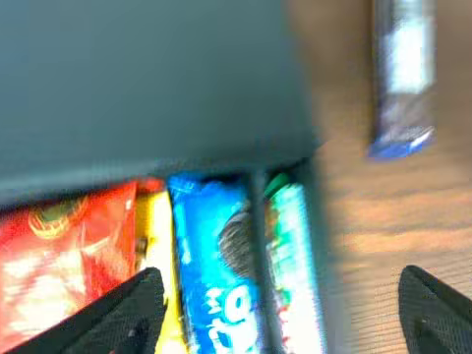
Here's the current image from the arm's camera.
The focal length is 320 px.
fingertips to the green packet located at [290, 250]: 9.3 centimeters
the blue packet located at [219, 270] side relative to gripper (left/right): left
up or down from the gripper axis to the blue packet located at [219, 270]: down
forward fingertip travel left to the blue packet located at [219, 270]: 6.4 centimeters
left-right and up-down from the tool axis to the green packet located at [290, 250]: right by 0.7 centimeters, down by 4.7 centimeters
